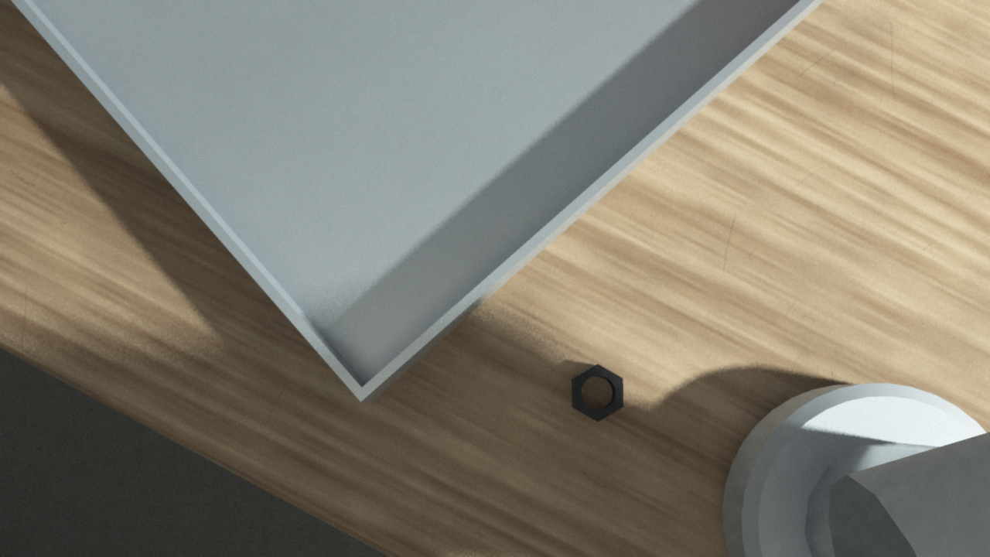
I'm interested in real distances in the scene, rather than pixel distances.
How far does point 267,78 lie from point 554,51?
9.8 centimetres

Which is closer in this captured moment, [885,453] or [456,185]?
[885,453]

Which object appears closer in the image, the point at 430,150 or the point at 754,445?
the point at 754,445

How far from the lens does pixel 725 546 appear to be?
355 mm

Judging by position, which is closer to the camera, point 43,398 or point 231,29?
point 231,29

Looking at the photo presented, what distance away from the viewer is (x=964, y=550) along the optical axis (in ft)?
0.66

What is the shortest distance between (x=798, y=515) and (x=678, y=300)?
8.1cm

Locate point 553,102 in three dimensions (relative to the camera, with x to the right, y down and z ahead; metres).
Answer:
(0.020, -0.059, 0.368)

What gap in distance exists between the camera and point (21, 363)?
3.201 ft

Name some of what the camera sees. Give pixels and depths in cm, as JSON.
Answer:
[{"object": "nut", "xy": [615, 386], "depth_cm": 35.2}]

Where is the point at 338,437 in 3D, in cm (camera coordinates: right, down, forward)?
(-5.1, 5.2, 35.8)

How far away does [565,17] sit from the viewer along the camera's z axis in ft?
1.22

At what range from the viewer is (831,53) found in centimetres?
37.4

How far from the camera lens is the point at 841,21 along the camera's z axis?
1.231ft

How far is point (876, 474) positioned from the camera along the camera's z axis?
224 mm

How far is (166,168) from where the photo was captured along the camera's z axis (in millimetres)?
340

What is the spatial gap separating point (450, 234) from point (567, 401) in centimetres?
6.8

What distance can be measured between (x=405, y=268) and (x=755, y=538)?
0.14m
